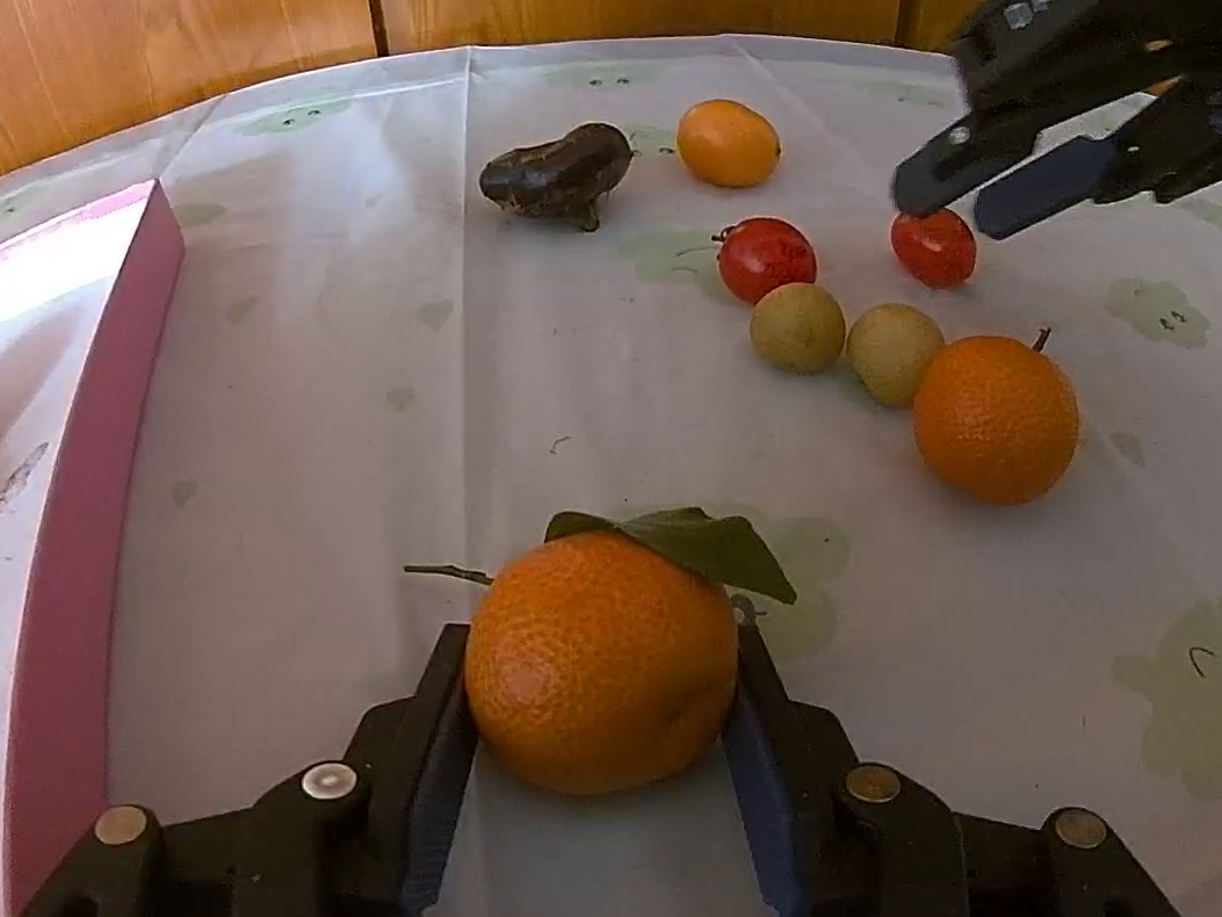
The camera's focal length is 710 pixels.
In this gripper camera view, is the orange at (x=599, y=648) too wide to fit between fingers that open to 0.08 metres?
No.

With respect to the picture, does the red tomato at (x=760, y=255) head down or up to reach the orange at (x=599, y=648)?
down

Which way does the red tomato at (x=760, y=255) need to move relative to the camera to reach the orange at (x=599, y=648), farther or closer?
closer

